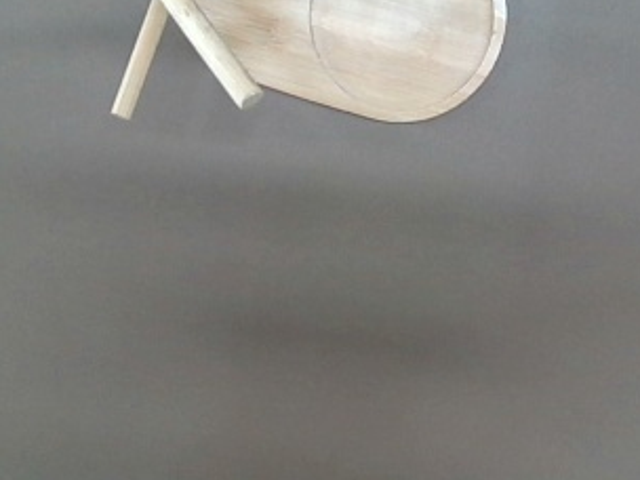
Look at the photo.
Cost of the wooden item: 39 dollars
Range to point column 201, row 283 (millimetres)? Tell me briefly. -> About 575 millimetres.
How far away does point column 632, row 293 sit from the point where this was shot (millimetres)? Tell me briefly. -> Looks like 558 millimetres.
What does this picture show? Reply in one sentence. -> A pale wooden board with a rounded end and two light wooden rods sit at the top of the view, against a plain grey surface.
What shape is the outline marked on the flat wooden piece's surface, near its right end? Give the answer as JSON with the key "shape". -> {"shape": "circle"}
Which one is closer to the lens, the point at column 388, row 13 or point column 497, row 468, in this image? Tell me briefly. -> The nearer one is the point at column 388, row 13.
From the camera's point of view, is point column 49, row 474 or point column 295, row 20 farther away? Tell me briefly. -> Point column 49, row 474, I'd say.
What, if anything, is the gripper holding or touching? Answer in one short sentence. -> No gripper can be seen in the photo, so nothing is visibly being held or touched.
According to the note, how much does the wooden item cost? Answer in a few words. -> 39 dollars
